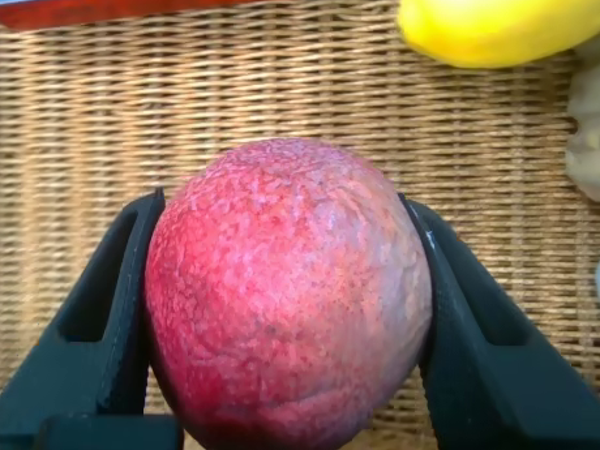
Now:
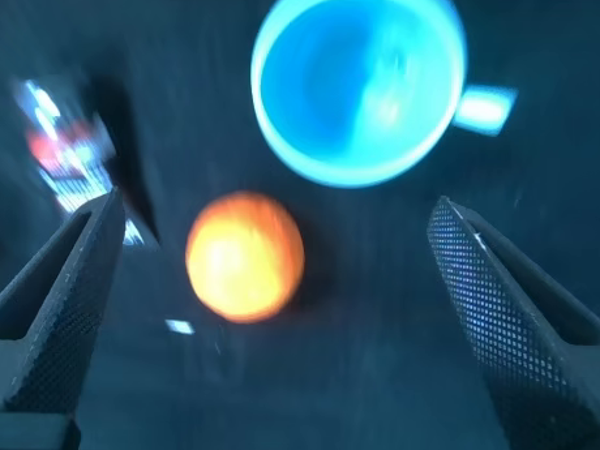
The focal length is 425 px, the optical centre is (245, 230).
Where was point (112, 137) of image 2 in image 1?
out of view
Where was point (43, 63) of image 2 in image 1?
out of view
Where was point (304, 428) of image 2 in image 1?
out of view
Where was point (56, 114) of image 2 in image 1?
out of view
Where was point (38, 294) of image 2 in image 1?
on the gripper
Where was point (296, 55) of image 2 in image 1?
out of view
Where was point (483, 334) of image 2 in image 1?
on the gripper
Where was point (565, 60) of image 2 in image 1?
out of view
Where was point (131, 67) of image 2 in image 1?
out of view
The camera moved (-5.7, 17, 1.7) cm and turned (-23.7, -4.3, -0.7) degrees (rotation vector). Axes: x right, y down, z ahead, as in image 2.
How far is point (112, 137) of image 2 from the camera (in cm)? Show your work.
In image 1: out of view, so can't triangulate
Estimated depth ≈ 28.6 cm
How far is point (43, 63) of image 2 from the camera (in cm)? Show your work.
In image 1: out of view, so can't triangulate
Estimated depth ≈ 28.6 cm
